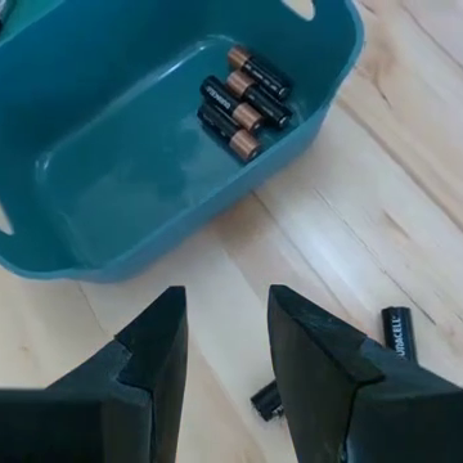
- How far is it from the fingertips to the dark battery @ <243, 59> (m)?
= 0.214
